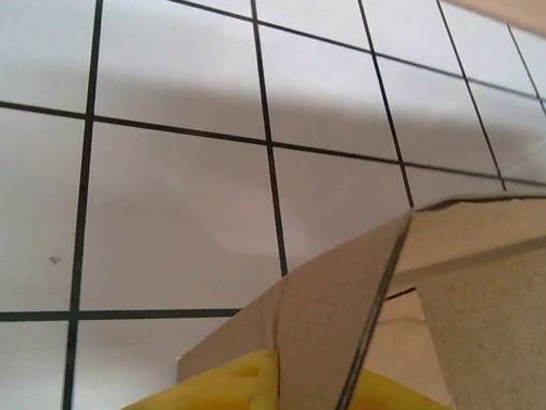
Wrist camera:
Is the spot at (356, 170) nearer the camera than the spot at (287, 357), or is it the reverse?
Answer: The spot at (287, 357), it seems.
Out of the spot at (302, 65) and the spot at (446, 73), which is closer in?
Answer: Going with the spot at (302, 65).
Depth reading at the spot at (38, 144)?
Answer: 201 mm, roughly.
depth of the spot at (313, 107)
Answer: 286 mm, roughly.
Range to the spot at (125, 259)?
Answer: It's roughly 194 mm from the lens.
